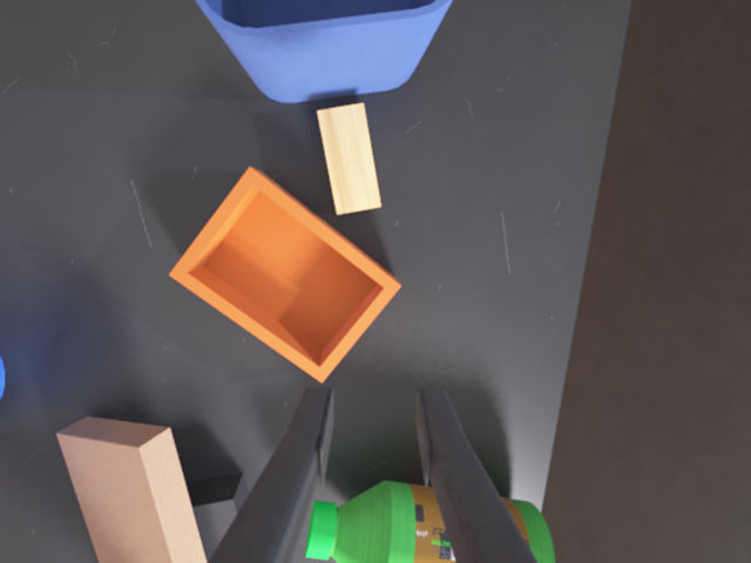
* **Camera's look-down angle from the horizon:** 79°
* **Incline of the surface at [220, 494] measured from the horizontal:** 90°
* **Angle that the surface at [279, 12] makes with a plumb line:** 90°
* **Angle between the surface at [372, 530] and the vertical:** 35°
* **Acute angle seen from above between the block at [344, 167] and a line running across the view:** 80°
